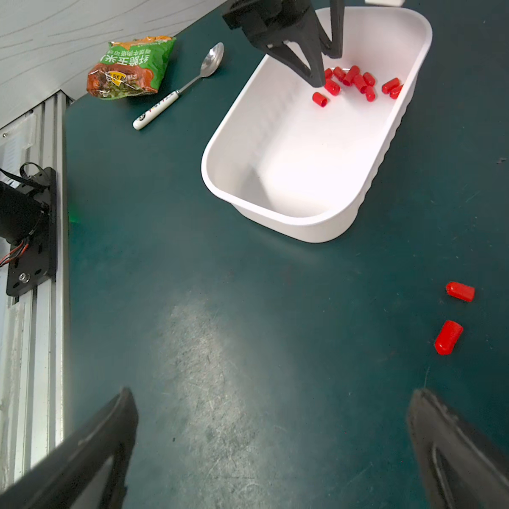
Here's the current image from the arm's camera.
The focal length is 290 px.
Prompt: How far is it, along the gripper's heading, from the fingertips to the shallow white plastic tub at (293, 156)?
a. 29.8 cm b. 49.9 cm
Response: a

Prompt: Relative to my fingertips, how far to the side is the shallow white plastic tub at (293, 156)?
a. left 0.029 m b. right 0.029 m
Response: b

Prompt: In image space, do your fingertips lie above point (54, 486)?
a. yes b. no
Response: a

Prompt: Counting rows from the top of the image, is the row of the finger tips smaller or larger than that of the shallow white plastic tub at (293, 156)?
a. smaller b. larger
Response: b

